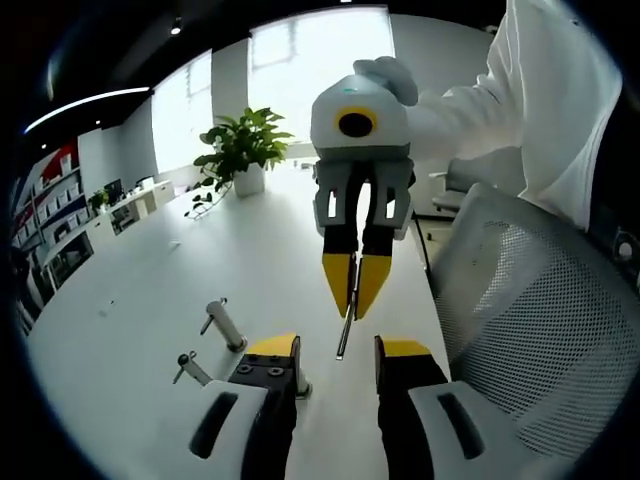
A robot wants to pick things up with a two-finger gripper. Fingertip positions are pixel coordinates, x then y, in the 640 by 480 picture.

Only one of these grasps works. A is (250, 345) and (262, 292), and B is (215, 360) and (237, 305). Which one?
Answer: B

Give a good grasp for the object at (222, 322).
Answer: [[204, 319], [250, 333]]

